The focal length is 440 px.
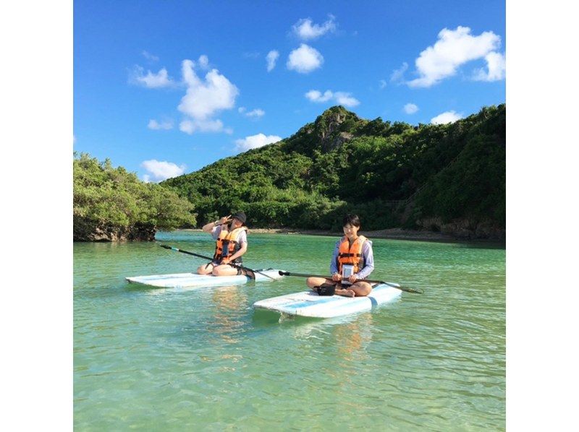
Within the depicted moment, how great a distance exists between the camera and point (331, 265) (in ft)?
21.2

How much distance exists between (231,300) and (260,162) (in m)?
56.7

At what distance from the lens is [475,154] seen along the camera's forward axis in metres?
32.0

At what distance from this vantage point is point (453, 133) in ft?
141

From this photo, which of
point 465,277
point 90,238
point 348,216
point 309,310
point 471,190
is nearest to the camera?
point 309,310

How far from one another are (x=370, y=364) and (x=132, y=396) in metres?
1.95

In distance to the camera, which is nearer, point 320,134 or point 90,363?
point 90,363

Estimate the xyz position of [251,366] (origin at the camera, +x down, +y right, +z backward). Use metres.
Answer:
(1.27, -0.32, -3.74)

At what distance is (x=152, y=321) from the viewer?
5.22 m

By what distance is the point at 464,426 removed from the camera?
108 inches

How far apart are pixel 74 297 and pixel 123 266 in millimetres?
4217

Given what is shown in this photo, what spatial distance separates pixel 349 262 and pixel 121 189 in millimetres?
18445

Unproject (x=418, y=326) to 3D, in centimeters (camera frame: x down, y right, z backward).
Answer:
(131, 152, -521)

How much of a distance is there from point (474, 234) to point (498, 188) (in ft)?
12.1

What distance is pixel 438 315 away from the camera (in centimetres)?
587

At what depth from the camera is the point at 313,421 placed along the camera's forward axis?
9.12ft

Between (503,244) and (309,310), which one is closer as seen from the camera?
(309,310)

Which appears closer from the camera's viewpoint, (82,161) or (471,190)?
(82,161)

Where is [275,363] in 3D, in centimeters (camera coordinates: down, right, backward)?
(128, -12, -383)

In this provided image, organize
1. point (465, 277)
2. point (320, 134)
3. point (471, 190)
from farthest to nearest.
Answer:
1. point (320, 134)
2. point (471, 190)
3. point (465, 277)

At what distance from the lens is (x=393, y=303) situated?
6.69 m

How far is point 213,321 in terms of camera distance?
527 cm

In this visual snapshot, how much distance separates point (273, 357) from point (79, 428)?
5.72 ft
